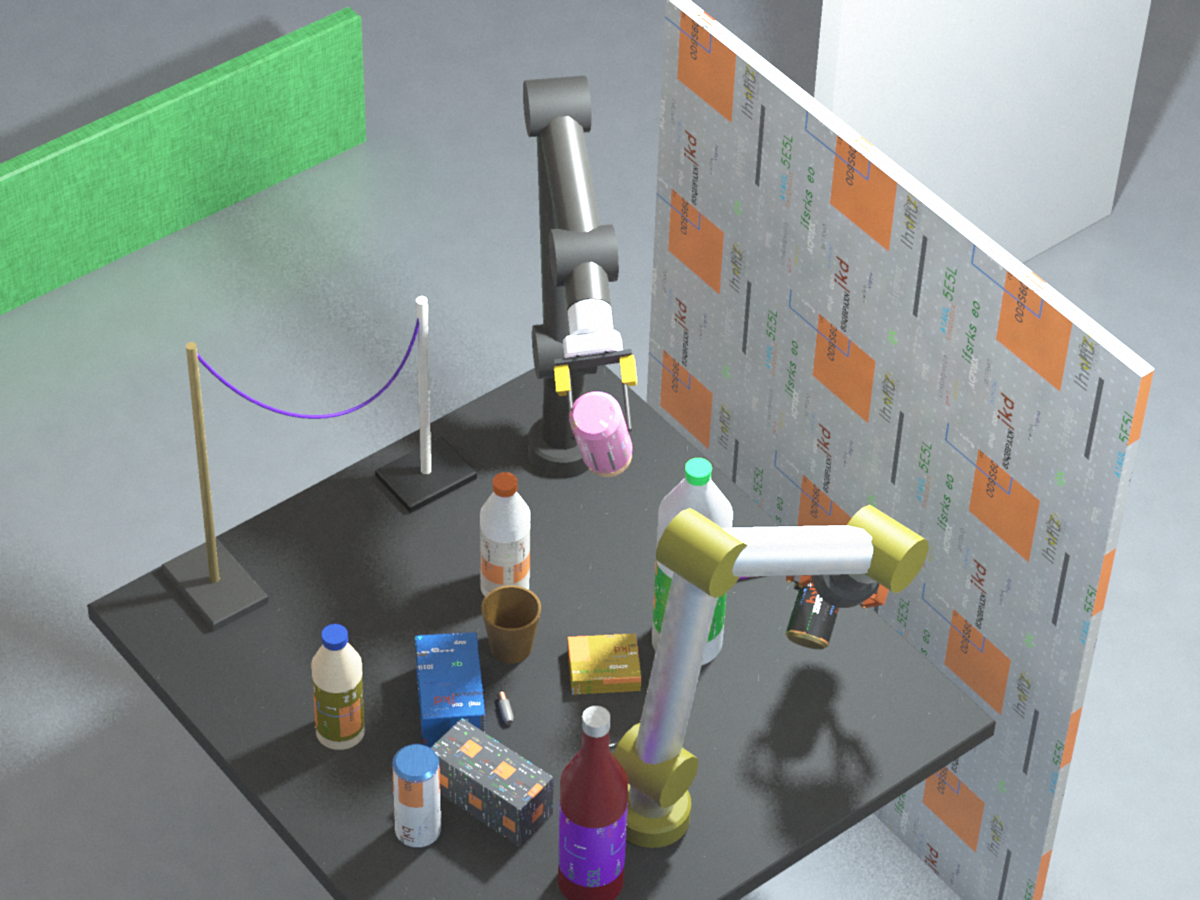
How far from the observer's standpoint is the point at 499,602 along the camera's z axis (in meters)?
3.85

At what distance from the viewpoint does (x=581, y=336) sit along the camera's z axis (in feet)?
12.15

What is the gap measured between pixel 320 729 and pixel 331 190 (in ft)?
5.87

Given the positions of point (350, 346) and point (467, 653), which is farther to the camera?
point (350, 346)

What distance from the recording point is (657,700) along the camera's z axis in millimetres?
3536

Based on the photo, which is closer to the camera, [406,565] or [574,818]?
[574,818]

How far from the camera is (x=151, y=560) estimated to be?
4.76m

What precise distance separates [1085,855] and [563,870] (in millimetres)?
1108

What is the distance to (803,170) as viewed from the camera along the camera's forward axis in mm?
3859

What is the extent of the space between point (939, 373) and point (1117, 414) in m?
0.32

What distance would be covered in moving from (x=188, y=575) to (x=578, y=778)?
703 millimetres

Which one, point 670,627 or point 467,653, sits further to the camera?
point 467,653

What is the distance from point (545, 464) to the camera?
4.06 metres

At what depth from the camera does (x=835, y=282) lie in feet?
12.84

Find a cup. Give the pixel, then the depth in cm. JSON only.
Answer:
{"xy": [511, 622], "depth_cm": 387.8}

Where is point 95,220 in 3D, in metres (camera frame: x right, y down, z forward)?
(-0.824, -0.375, 5.126)

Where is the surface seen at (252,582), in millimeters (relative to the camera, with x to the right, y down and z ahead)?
(-434, 166, 3919)

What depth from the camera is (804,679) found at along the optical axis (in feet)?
12.63
